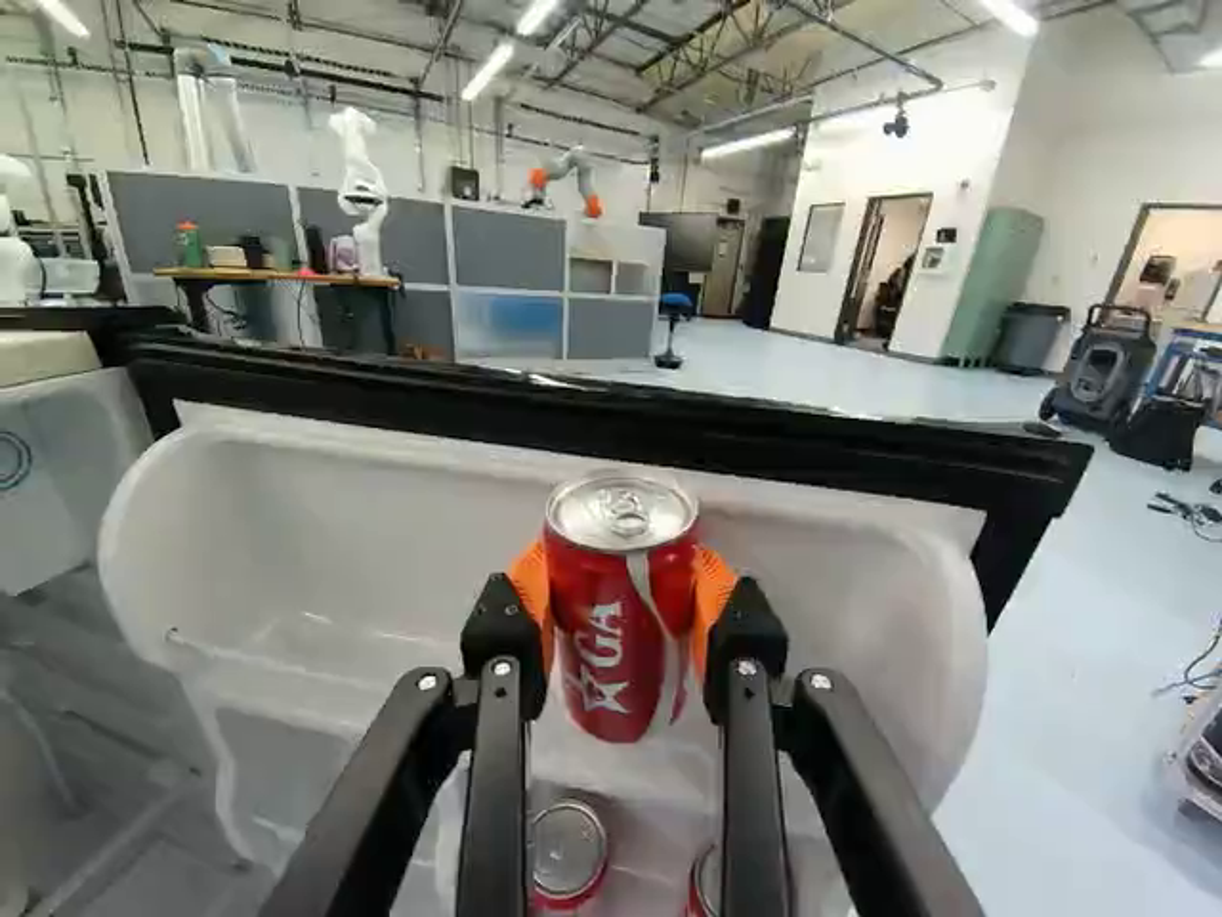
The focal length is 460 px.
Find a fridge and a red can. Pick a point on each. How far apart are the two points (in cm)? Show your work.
Fridge: at (252, 530), depth ≈ 25.5 cm
Red can: at (621, 526), depth ≈ 16.0 cm
Difference across the image ≈ 21.0 cm
Depth difference = 25.5 - 16.0 = 9.5 cm
Distance = √(difference across the image² + depth difference²) = √(21.0² + 9.5²) = 23.0 cm
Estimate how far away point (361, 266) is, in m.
2.537
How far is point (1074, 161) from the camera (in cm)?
571.9
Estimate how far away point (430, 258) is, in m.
3.060
